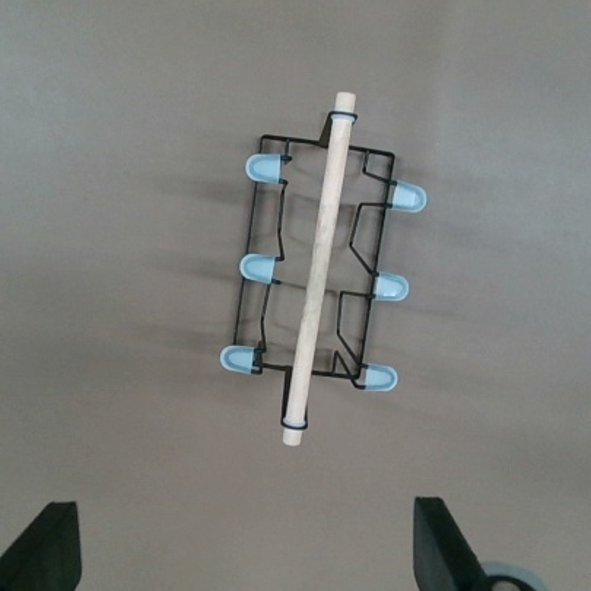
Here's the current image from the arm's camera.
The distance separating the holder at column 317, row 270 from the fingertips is 10.1in.
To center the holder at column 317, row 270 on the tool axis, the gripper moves 1.3in to the right and 2.3in up.
